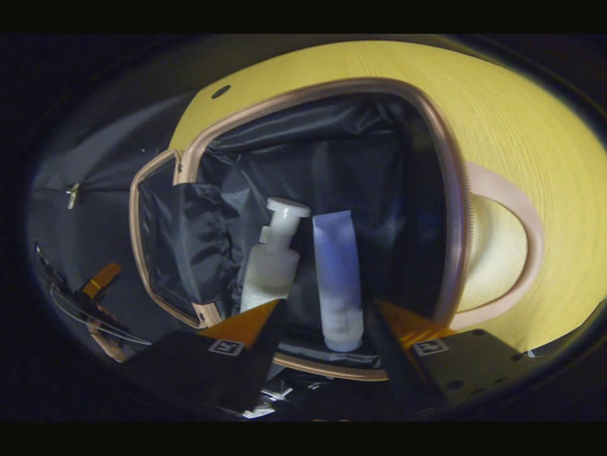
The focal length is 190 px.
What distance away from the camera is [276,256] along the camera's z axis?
19.0 centimetres

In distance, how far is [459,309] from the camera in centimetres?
13.3

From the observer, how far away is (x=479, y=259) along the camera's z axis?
0.124 metres

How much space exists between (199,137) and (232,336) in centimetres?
28.5

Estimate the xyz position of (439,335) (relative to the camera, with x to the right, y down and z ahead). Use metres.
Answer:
(0.074, 0.067, 0.067)

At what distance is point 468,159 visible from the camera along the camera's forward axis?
0.388 ft

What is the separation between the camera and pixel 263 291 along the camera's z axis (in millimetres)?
189

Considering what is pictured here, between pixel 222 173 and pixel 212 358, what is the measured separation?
0.893ft

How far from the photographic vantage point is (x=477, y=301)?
4.88 inches

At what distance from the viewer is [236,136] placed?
0.208 m

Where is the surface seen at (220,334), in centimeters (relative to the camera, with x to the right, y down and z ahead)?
(-5.1, 6.8, 8.6)

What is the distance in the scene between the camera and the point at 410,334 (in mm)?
78

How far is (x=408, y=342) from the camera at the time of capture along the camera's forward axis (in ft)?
0.230

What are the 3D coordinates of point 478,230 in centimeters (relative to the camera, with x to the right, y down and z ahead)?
(16.9, -0.3, 12.4)
